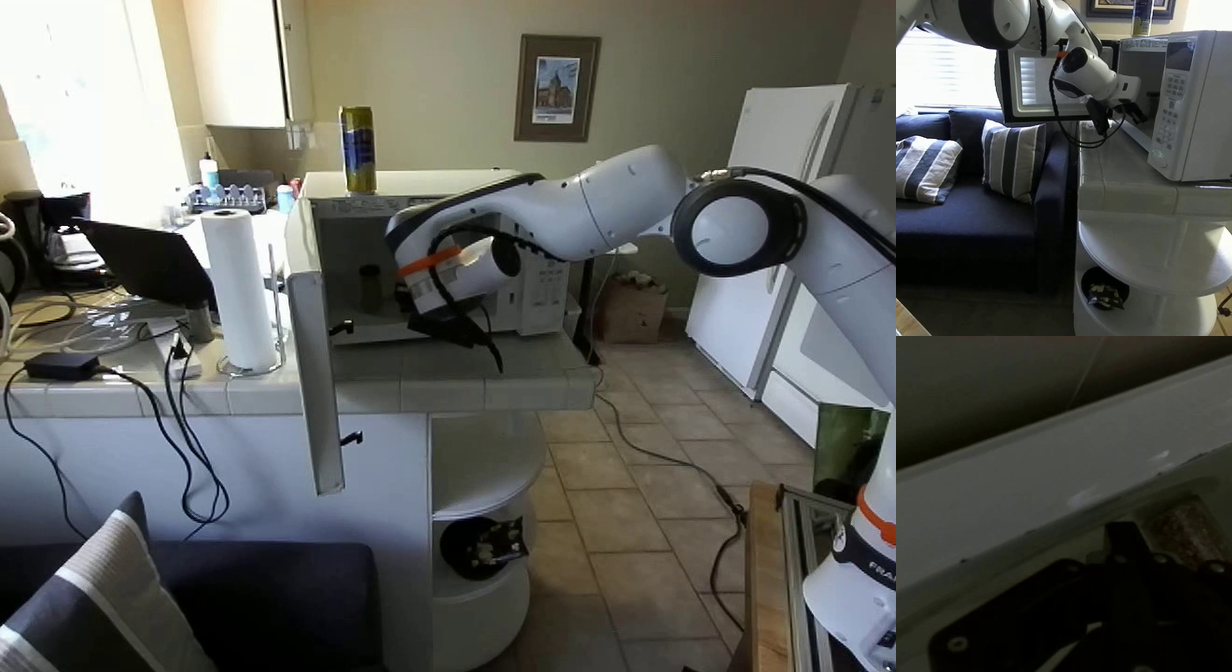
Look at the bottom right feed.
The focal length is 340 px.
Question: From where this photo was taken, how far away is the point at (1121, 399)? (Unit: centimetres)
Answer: It's about 14.1 centimetres away.

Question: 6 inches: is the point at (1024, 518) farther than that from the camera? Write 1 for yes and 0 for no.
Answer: 0

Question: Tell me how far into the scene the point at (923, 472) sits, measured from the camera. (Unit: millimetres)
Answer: It's roughly 114 millimetres from the lens.

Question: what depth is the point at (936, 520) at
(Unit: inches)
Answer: I'd say 4.3 inches.

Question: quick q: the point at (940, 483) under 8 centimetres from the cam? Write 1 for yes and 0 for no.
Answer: 0

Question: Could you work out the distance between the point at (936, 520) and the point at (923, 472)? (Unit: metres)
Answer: The distance is about 0.017 metres.

